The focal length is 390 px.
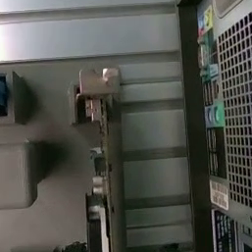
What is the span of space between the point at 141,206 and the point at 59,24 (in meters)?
0.163

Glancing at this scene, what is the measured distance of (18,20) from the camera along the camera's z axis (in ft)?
1.026

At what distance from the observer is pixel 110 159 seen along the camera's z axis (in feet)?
0.769

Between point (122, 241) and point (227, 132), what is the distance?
12.3 cm

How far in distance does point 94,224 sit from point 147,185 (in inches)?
3.68

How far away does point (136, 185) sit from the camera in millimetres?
319

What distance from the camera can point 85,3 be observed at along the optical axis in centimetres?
31.8

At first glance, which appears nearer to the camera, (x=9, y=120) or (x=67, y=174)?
(x=9, y=120)

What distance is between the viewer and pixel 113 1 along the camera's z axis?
1.048ft

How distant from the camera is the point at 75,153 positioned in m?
0.312

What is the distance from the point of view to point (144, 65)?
321mm

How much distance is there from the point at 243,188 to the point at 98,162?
0.091m

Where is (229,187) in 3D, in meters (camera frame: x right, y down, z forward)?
(0.071, 0.042, 0.266)

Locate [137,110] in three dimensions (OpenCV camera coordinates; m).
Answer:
(0.009, -0.013, 0.321)

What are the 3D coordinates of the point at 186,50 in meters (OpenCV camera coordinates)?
(0.047, -0.059, 0.307)

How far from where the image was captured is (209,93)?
29.5cm

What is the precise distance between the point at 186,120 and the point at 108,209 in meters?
0.106

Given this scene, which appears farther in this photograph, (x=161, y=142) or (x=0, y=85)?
(x=161, y=142)

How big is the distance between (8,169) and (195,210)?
0.597 feet

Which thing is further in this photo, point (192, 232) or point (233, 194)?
point (192, 232)

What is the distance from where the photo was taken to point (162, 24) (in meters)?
0.323
